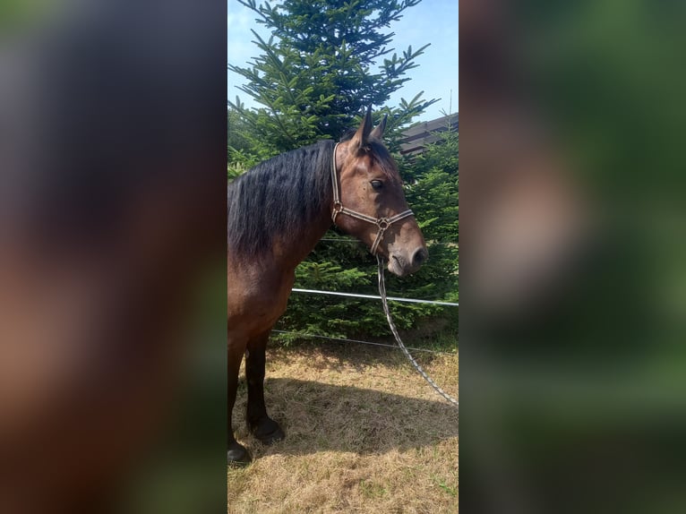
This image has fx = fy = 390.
(1) how far is it the brown horse at 292,234 to the lead rope at 401,343
Solution: 2.5ft
